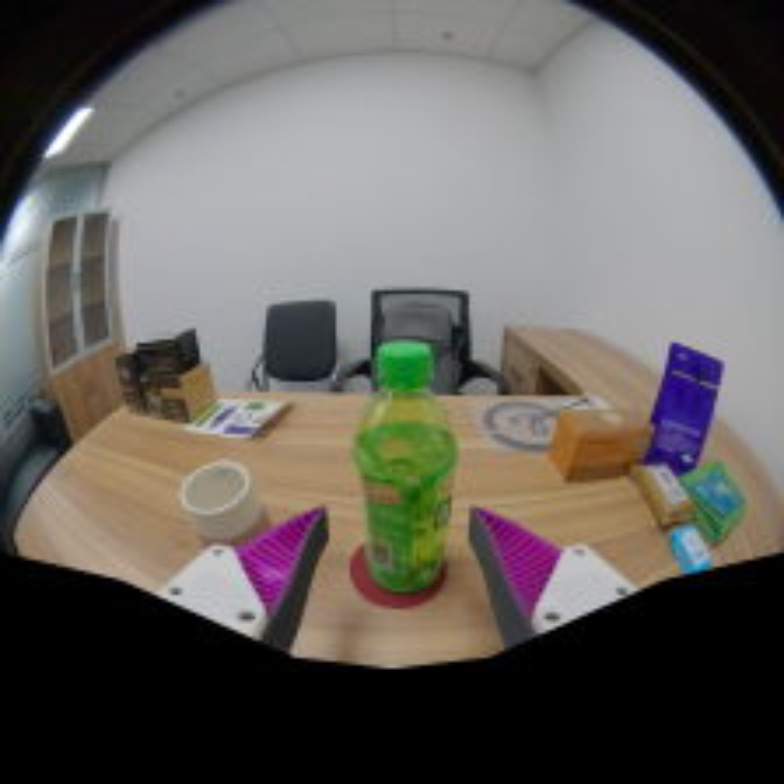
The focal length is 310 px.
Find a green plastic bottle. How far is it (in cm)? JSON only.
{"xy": [404, 467], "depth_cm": 15.1}
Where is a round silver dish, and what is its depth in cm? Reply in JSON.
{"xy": [523, 425], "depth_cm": 49.0}
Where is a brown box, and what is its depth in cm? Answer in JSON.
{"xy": [596, 442], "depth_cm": 32.0}
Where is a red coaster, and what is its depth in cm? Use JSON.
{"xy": [397, 600], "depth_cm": 21.5}
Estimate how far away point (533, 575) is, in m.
0.081
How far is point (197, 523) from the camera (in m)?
0.204
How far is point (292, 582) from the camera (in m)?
0.083
